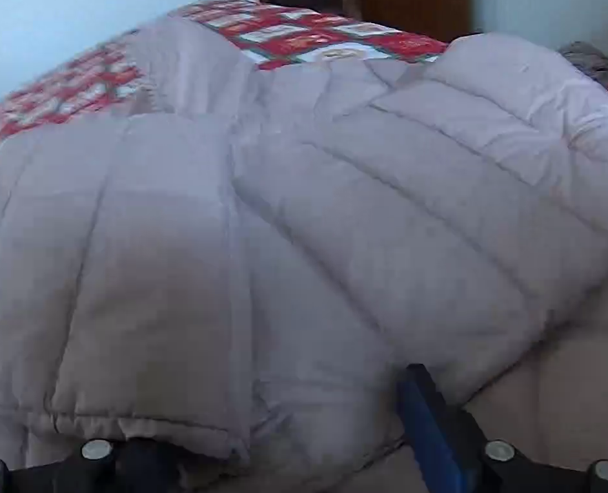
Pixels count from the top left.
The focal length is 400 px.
| the spot at pixel (x=159, y=394) camera distance | 0.094 m |
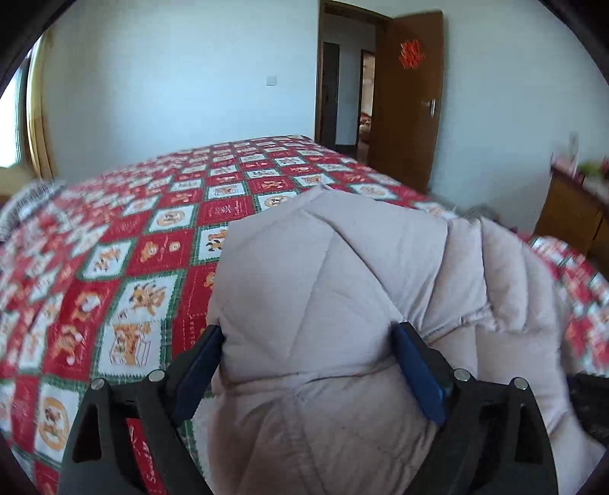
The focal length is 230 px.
| the spot at pixel (x=187, y=90) camera distance | 1.259 m |
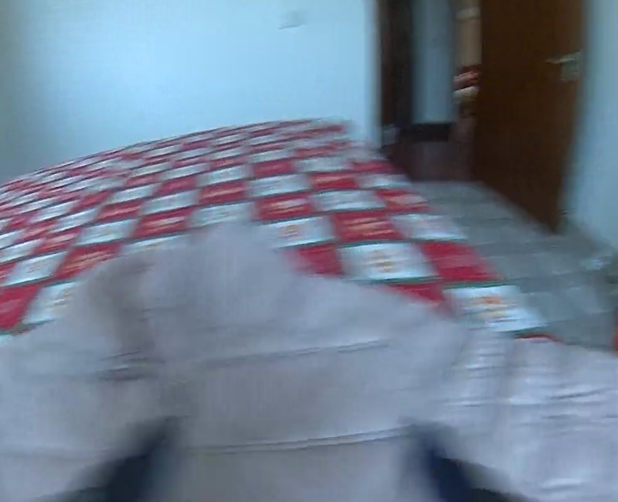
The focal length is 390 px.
| the spot at pixel (x=483, y=346) camera distance | 0.268 m |
